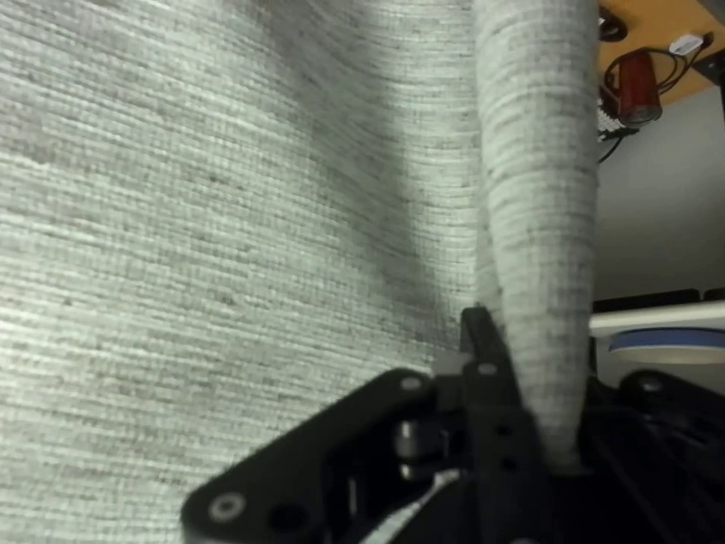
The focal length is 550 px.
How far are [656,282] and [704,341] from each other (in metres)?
0.30

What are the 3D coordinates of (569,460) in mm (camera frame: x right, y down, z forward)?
(39, 36, 104)

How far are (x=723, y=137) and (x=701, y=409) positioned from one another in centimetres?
145.7

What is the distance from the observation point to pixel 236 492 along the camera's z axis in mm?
90

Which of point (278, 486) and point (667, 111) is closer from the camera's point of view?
point (278, 486)

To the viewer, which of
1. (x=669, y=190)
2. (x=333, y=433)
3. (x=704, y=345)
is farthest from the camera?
(x=669, y=190)

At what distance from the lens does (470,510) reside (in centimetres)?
8.5

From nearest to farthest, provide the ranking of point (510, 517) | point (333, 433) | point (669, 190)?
point (510, 517) < point (333, 433) < point (669, 190)

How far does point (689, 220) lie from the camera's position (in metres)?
1.31

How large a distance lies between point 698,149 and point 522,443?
4.945ft

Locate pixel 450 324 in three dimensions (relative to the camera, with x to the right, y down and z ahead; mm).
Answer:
(31, 18, 191)

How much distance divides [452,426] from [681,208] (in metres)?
1.45

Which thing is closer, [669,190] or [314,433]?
[314,433]

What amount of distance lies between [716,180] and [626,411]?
1.44 metres

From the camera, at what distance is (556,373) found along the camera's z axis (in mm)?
117

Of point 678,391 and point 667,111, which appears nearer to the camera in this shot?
point 678,391

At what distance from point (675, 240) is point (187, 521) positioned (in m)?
1.48

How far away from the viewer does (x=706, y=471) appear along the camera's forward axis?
0.10 metres

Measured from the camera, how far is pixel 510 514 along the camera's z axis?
74 millimetres

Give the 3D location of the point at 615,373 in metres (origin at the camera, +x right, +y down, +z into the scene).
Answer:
(0.585, 0.235, 1.256)

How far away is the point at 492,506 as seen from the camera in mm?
76

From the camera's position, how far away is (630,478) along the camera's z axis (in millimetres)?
84

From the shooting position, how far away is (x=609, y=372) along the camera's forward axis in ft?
4.13
